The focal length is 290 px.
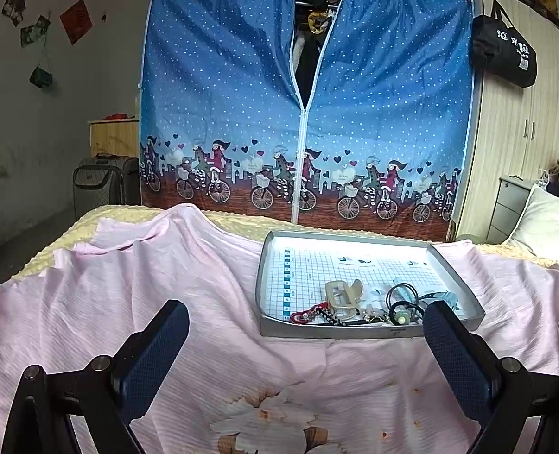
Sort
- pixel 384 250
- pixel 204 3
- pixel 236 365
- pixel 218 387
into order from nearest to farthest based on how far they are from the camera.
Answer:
pixel 218 387
pixel 236 365
pixel 384 250
pixel 204 3

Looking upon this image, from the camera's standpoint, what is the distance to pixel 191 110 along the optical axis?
3.608 ft

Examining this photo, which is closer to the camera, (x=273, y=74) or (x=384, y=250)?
(x=384, y=250)

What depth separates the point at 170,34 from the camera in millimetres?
996

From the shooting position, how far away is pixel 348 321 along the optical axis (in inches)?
14.94

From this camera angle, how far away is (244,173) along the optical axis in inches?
46.11

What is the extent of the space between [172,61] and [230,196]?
673mm

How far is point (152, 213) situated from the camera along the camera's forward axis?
654 millimetres

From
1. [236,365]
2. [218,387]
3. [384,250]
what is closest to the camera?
[218,387]

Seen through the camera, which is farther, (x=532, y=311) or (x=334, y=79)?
(x=334, y=79)

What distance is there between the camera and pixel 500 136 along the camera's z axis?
104.6 cm

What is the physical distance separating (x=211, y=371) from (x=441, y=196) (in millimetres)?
1254

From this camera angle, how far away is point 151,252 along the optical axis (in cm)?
44.9

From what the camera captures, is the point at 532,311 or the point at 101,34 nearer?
the point at 532,311

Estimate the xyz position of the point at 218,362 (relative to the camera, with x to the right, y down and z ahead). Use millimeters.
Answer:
(-67, 143, 273)

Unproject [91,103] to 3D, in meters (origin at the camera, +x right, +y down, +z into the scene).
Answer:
(-1.679, -1.055, 1.919)

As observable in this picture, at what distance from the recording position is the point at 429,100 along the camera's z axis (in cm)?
98.1

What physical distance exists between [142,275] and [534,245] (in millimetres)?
1098

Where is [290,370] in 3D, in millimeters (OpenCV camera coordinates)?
(10, 162, 293)

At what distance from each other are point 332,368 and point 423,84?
114.4 cm

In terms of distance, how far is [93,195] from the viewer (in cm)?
114.4

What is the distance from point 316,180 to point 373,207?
27.1 cm

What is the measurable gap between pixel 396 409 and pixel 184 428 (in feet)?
0.64
